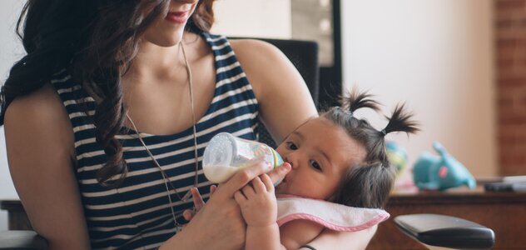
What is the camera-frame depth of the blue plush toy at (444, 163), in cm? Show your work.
Edge pixels: (412, 179), (475, 179)
True size parallel to the image plane ≈ 19.6 cm
Size in the image = 475 − 412 = 63 px
Focal length ≈ 640 px
Distance = focal length × true size ÷ size in the image = 640 × 19.6 ÷ 63 = 199.1 cm
